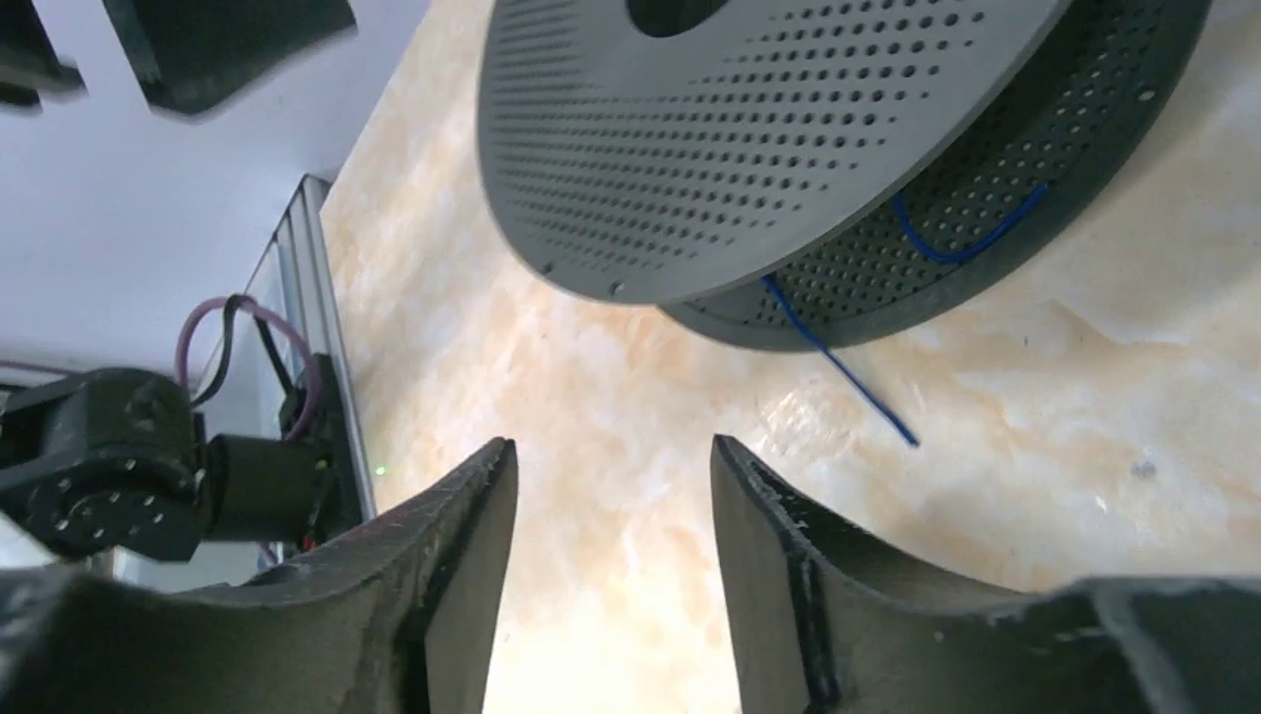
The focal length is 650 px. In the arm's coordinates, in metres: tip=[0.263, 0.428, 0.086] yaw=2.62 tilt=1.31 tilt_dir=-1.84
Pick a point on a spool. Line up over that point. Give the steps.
Spool: at (742, 134)
Spot straight below the gripper: (768, 484)
Gap right in the picture ≈ 0.042 m (measured parallel to the ground, though from here the point appears left of the landing spot)
Gap up in the picture ≈ 0.064 m
Picture right, in the arm's axes = (cos(yaw), sin(yaw)) = (cos(2.62), sin(2.62)) = (-0.867, 0.498)
Picture up, in the arm's axes = (-sin(yaw), cos(yaw)) = (-0.498, -0.867)
Move = gap right * picture right + gap up * picture up = 0.042 * (-0.867, 0.498) + 0.064 * (-0.498, -0.867) = (-0.068, -0.035) m
New position = tip + move = (0.263, 0.428) + (-0.068, -0.035) = (0.195, 0.393) m
Distance to move = sqrt((-0.068)^2 + (-0.035)^2) = 0.076 m
Lined up before the move (within 0.02 m)? 0.076 >= 0.02, so no
